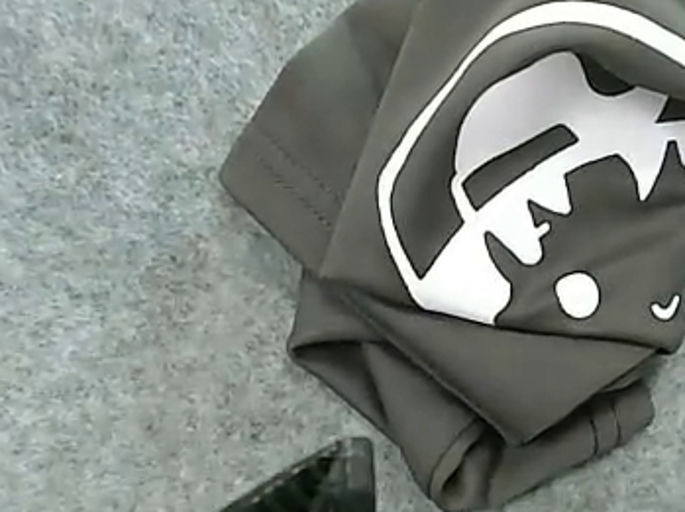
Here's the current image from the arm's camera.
From the spot at (x=448, y=242), how far is the spot at (x=354, y=222), in inches? Roughly is fine.
Answer:
About 1 in apart.
Let me know the depth of the dark grey shirt located at (x=581, y=177). Answer in inches. Roughly is fine.
Answer:
Its depth is about 8 in.
Tell me the distance from the viewpoint to the spot at (x=67, y=301). Answer in inches. Roughly is fine.
Answer:
Depth: 9 in.
Please give distance of the spot at (x=79, y=240) from the dark grey shirt located at (x=581, y=177). Answer in inches. Roughly is fine.
Answer:
5 in
Kindly provide the distance between the spot at (x=67, y=301) and the spot at (x=682, y=167). Answer in inches. Roughly is fine.
Answer:
They're about 6 in apart.
Distance of the spot at (x=479, y=332) from the lens, in inches? Roughly is fine.
Answer:
About 8 in from the camera.
Tell me if the spot at (x=682, y=167) is nearer to the camera than 3.3 in. True or false?
Answer:
False.
